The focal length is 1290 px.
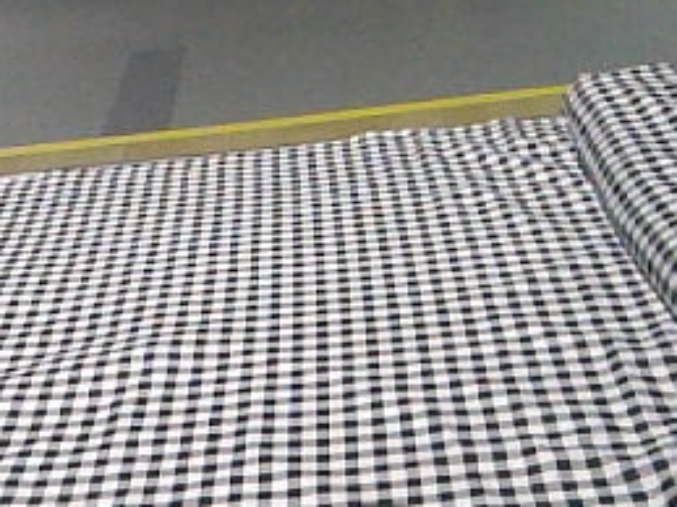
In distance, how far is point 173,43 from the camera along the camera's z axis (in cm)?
371.7

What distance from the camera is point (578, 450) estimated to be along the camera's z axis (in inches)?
35.16

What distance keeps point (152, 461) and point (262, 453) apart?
8.2 centimetres

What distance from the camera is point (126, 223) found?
1366 millimetres

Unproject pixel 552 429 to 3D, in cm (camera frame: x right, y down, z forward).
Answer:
(15.2, 12.6, 91.7)

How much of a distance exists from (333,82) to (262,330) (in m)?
2.198

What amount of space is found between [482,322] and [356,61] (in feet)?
7.751

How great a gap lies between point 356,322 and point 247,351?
0.097 metres

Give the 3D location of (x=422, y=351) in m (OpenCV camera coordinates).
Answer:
(0.068, 0.080, 1.042)

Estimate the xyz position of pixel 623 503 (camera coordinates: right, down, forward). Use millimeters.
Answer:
(180, 158, 818)

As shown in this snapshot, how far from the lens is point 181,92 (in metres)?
3.314

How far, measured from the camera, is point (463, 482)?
87.6 cm

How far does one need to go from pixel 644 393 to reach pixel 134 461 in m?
0.377

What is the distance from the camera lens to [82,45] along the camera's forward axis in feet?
12.504

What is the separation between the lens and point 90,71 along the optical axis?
3581 mm

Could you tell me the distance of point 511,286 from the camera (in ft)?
3.674

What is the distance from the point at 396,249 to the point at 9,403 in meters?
0.382

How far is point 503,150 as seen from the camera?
1.400m
